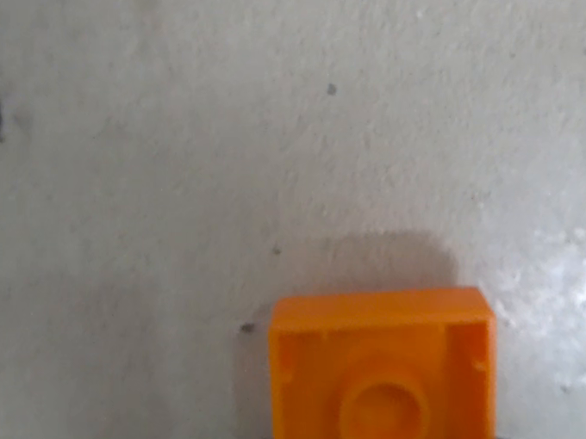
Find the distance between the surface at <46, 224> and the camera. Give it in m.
The camera is 0.097 m from the surface at <46, 224>.
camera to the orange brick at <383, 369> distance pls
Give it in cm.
8.2 cm, roughly.
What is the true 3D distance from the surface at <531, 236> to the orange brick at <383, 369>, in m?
Best guess: 0.032 m.
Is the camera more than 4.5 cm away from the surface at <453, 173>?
yes
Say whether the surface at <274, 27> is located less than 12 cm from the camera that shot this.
yes
